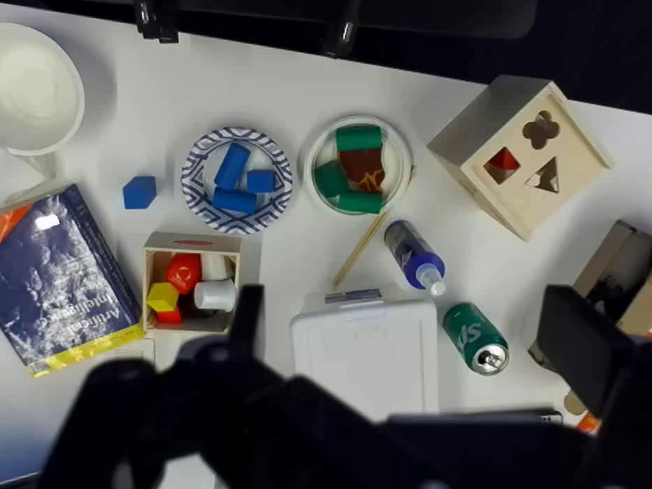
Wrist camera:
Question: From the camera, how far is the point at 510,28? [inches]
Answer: 26.6 inches

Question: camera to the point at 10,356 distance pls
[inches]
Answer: 31.4 inches

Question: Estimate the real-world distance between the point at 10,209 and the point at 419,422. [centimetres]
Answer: 75.3 centimetres

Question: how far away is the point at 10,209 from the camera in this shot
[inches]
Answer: 27.3 inches

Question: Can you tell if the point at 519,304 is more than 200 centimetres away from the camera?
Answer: nope

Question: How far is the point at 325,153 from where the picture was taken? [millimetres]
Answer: 753 millimetres

